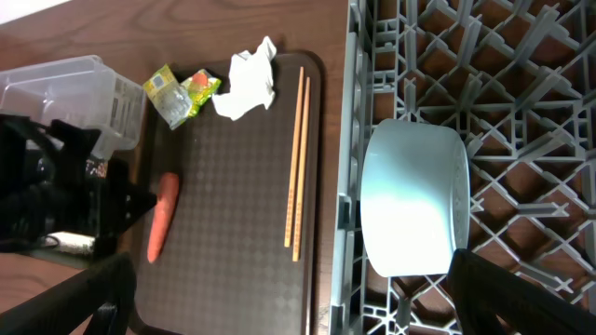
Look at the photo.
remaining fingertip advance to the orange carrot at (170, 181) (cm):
33.1
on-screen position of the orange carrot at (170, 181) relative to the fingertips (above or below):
above
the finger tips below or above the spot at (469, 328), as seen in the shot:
above
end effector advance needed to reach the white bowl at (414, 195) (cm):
8.0
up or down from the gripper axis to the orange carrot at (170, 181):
down
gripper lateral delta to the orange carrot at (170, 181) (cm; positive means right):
-19.0
